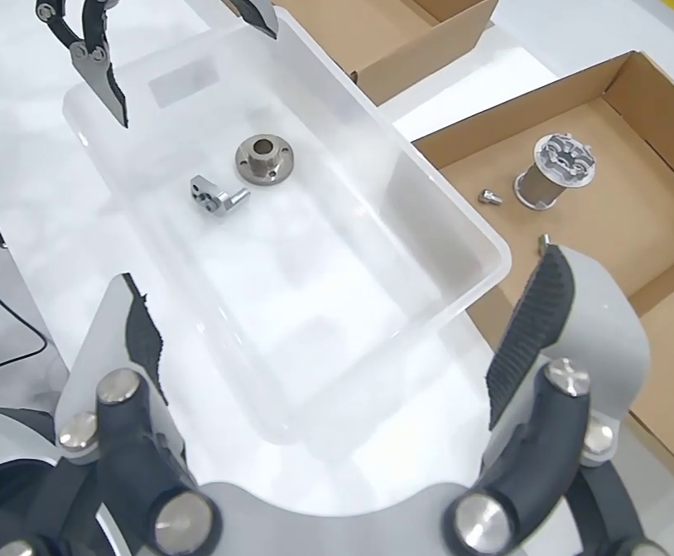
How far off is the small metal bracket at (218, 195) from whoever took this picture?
Approximately 0.346 m.
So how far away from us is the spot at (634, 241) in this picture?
Approximately 0.381 m.
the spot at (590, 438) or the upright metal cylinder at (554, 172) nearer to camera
The spot at (590, 438).
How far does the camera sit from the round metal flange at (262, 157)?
Approximately 0.361 m.
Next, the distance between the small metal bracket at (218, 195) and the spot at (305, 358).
Approximately 0.157 m.
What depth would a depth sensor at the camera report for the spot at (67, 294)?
Approximately 0.335 m.
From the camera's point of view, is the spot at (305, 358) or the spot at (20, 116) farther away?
The spot at (20, 116).
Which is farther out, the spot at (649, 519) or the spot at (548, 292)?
The spot at (649, 519).
